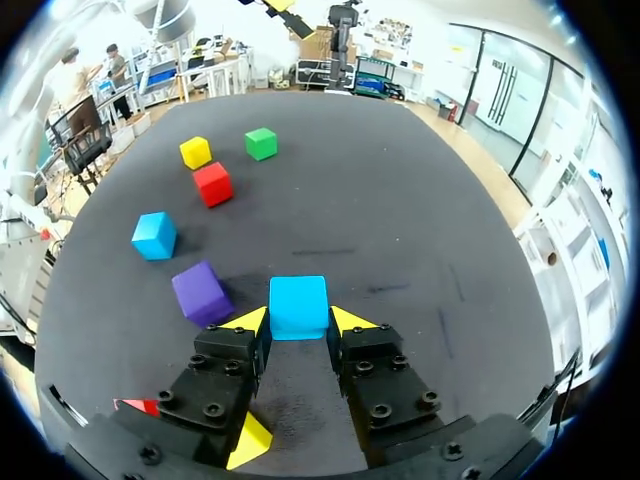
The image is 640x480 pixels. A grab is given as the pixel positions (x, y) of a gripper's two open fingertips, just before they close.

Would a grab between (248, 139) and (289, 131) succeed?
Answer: No

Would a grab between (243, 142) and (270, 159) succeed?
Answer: Yes

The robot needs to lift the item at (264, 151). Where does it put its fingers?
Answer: [[238, 152], [283, 143]]

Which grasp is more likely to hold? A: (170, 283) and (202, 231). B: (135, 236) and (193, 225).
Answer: B

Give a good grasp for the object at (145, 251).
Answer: [[134, 268], [179, 214]]

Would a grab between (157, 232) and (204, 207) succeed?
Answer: No

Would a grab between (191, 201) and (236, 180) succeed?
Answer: Yes

